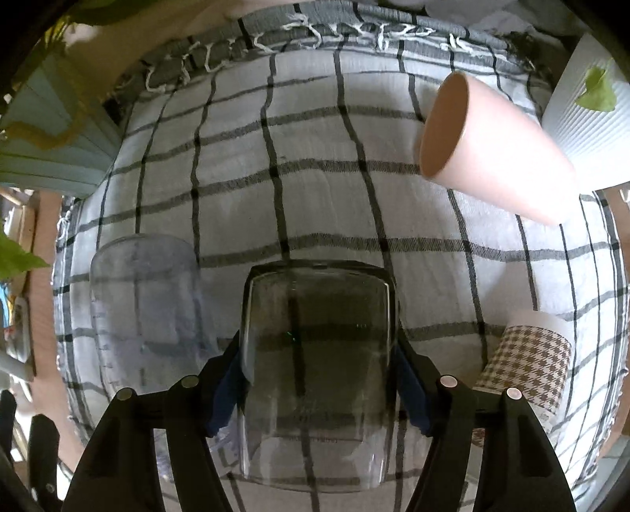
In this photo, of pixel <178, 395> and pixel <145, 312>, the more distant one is pixel <145, 312>.
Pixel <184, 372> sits 12.7cm from the camera.
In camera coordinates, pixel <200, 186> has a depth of 16.2cm.
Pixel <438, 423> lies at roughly 5.8cm from the camera.
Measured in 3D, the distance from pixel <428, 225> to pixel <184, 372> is 18.5cm.
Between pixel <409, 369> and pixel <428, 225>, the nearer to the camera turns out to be pixel <409, 369>.
